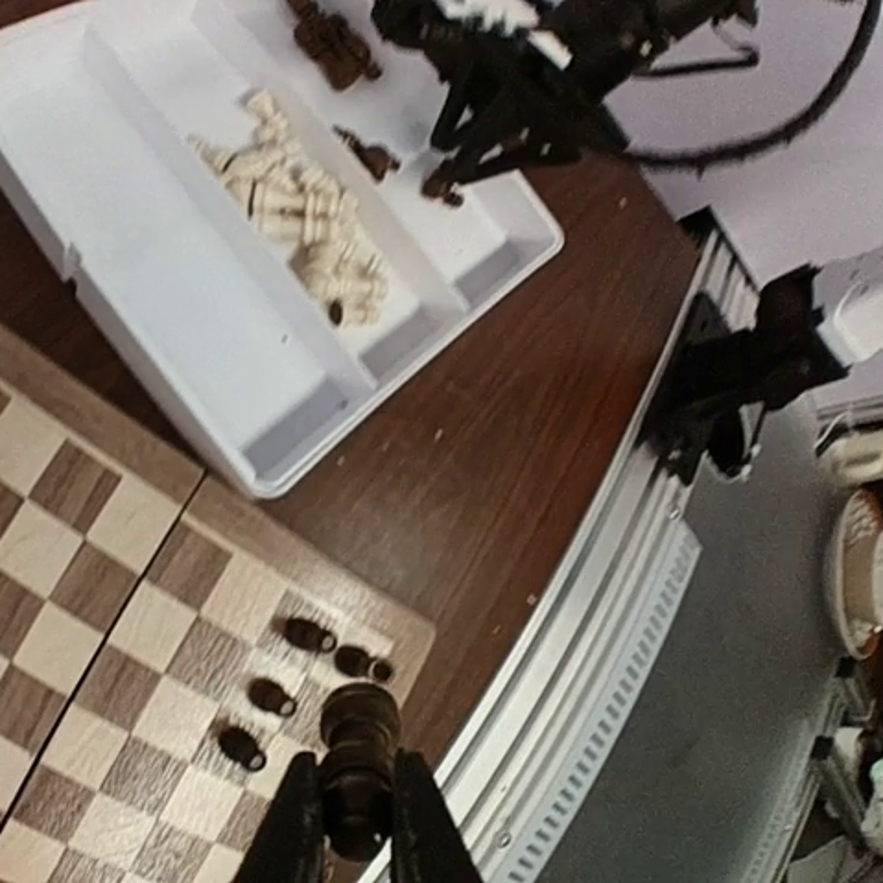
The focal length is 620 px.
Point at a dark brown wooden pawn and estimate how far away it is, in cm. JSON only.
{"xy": [268, 694], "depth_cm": 25.6}
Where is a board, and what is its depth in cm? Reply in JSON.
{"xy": [13, 614], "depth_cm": 22.1}
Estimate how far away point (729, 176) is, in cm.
51.6
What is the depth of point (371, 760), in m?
0.094
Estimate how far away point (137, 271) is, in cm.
28.6
